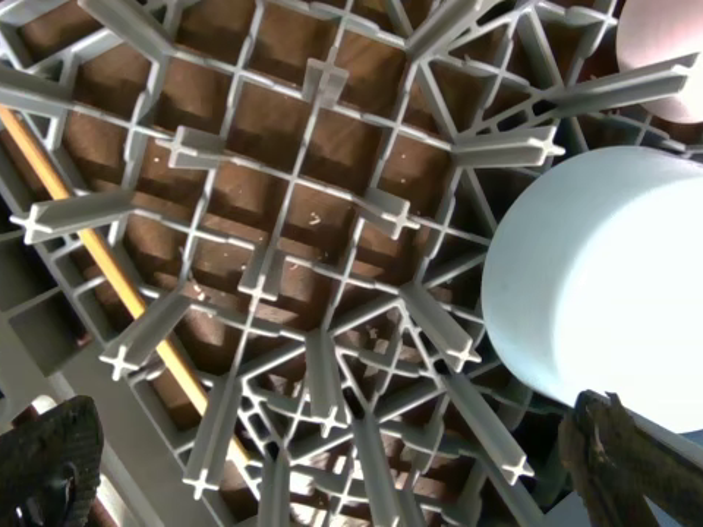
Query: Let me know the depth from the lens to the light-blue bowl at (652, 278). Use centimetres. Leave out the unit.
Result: 16.8
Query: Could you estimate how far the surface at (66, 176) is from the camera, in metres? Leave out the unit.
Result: 0.217
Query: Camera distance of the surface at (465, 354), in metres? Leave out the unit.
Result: 0.171
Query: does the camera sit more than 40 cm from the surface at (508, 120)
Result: no
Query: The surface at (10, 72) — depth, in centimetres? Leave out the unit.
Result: 17.4
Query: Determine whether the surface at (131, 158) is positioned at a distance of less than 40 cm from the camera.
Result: yes
